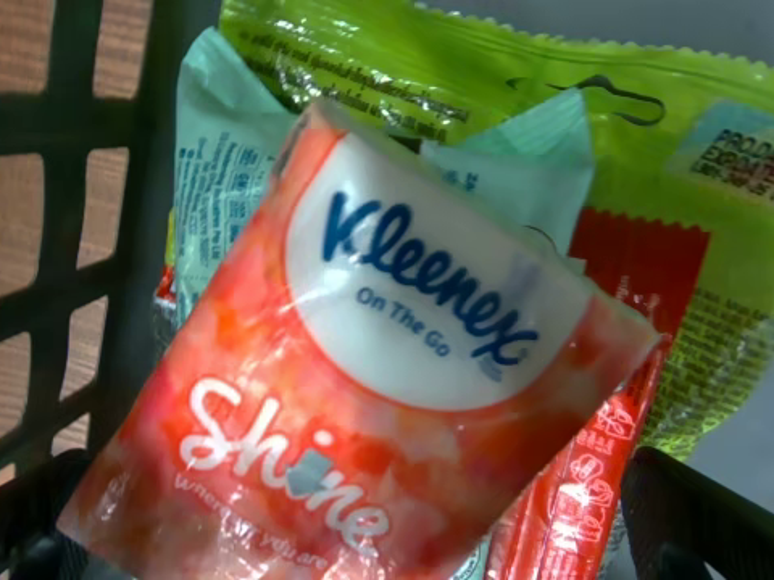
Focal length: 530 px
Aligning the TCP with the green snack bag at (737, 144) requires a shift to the right.
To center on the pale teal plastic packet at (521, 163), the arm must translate right.
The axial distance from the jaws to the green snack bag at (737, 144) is 0.03m.
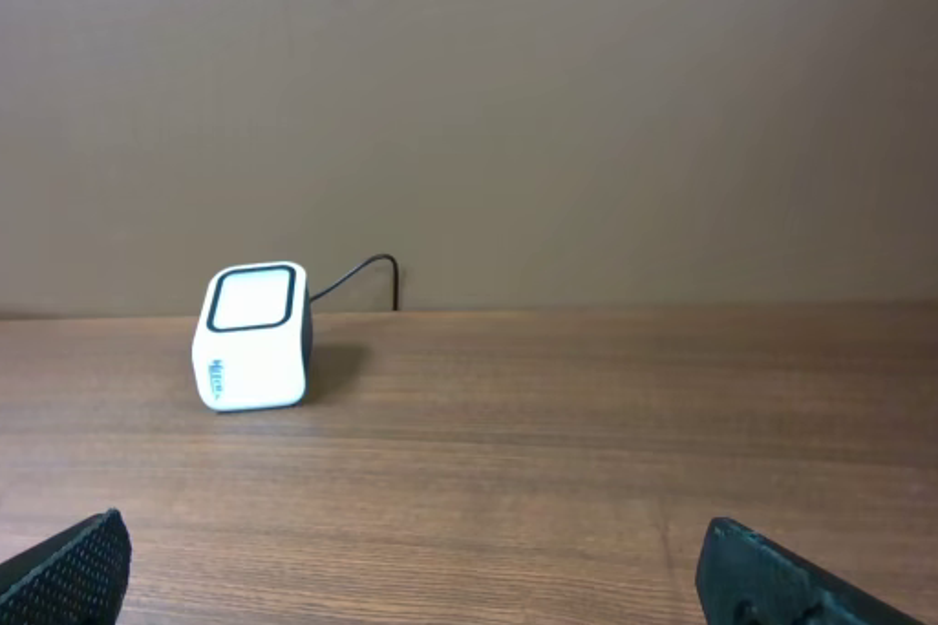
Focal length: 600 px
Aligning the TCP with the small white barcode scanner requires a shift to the left.
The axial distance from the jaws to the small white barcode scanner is 0.36m.
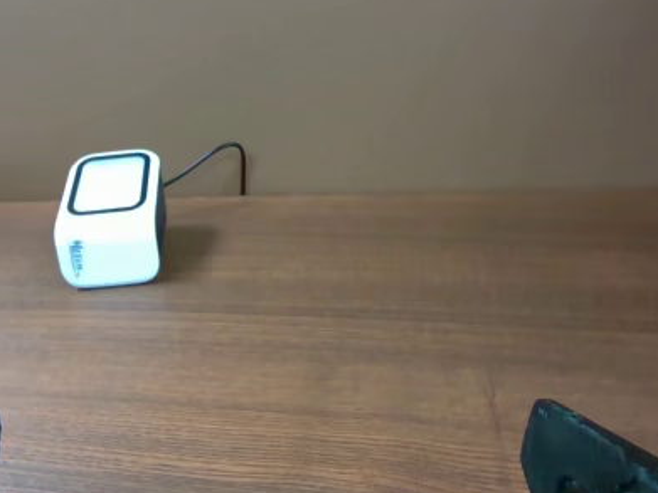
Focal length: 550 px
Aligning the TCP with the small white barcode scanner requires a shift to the left.
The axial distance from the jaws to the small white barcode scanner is 0.36m.
